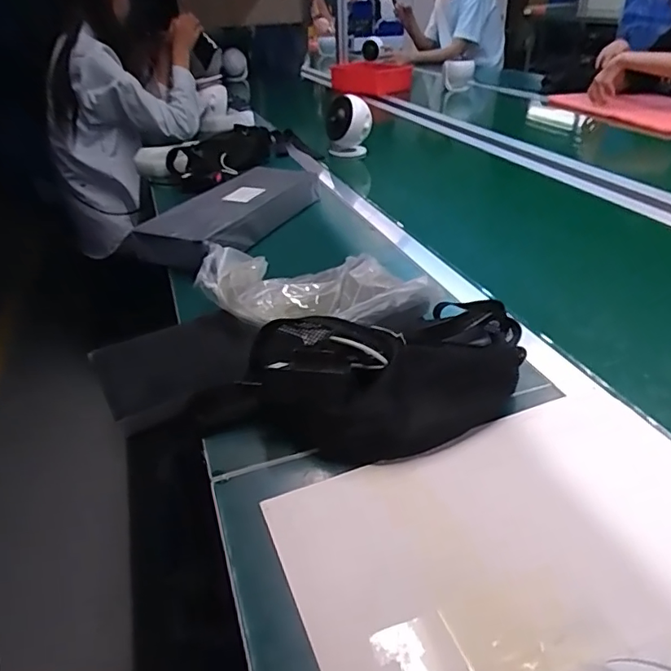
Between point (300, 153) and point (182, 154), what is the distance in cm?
30.9

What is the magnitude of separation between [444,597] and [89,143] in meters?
1.498

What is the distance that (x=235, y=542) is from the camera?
1.320 feet

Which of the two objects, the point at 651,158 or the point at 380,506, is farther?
the point at 651,158

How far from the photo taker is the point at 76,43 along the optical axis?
1348mm

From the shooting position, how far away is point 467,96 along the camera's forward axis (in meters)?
2.023

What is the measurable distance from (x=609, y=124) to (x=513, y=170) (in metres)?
0.594

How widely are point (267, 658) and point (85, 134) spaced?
4.885 ft

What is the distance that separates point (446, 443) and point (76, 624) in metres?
0.526

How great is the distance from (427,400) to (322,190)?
672mm

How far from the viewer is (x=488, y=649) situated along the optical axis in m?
0.327

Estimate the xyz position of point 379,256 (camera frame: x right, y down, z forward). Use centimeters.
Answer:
(7.3, -13.1, 87.9)

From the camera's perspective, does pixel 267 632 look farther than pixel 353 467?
No

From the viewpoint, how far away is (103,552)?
69.4 centimetres

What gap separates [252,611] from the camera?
0.359 meters

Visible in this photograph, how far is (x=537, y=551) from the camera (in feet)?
1.263

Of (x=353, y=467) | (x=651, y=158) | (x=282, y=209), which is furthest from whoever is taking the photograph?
(x=651, y=158)

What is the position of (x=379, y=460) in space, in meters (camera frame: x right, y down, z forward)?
(0.038, 0.109, 0.465)

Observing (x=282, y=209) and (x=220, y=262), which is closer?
(x=220, y=262)

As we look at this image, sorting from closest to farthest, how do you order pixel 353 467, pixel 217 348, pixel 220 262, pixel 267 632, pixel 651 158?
pixel 267 632, pixel 353 467, pixel 217 348, pixel 220 262, pixel 651 158

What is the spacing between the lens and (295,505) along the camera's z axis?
0.428m

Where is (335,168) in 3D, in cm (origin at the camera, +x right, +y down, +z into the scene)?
(-0.1, -42.3, 134.9)

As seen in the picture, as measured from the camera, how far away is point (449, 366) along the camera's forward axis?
50.6cm
